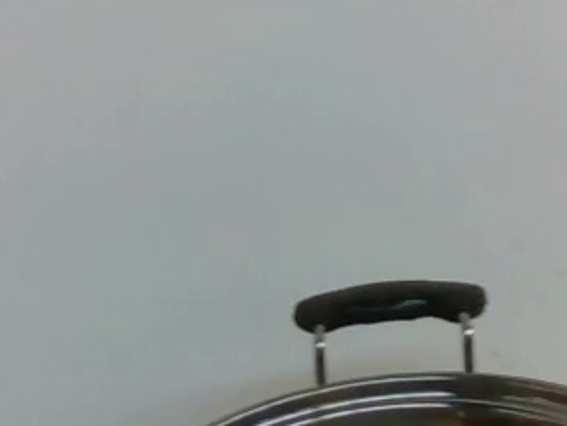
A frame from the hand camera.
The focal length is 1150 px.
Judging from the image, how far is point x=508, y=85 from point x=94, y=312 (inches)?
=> 9.2 in
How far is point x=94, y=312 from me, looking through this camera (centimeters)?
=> 56.2 cm
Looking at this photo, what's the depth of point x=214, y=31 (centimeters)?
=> 52.6 cm
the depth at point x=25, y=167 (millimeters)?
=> 525 mm
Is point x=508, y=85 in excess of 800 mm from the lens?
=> No
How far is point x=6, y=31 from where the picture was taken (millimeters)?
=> 502 mm
